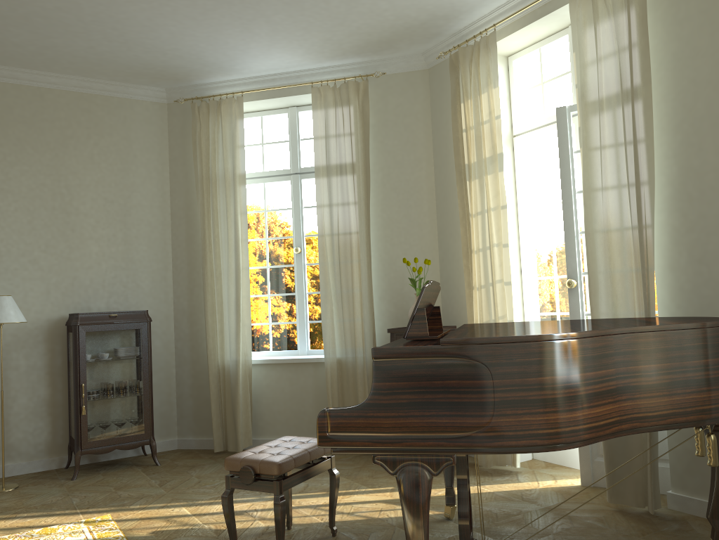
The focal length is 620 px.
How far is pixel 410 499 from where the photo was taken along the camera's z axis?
2467mm

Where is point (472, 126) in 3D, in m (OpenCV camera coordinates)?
(0.91, -1.15, 5.01)

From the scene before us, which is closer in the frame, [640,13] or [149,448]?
[640,13]

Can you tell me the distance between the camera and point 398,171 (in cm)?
581

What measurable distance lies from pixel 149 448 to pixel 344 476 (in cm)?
223

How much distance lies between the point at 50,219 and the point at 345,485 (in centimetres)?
360

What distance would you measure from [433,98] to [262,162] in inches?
74.3

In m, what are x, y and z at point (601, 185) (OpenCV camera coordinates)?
(1.55, -0.54, 4.00)

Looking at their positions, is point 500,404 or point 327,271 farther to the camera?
point 327,271

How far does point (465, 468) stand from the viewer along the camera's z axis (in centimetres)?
311

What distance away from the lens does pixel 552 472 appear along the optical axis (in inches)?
186

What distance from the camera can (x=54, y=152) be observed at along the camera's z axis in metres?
5.79

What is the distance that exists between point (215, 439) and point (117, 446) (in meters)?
0.87

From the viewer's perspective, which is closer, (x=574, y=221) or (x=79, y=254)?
(x=574, y=221)

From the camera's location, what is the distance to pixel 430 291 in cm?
317

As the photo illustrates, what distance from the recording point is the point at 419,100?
5.79 m

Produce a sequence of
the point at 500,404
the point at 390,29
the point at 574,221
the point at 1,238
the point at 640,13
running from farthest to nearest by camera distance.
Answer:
1. the point at 1,238
2. the point at 390,29
3. the point at 574,221
4. the point at 640,13
5. the point at 500,404

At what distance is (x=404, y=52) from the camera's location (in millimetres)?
5652

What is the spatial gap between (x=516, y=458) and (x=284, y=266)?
116 inches

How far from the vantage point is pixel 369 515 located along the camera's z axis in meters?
3.95

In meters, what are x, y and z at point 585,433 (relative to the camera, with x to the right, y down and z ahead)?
(0.90, 0.65, 2.47)

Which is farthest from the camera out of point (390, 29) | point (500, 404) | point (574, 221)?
point (390, 29)

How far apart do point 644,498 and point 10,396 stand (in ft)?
16.7
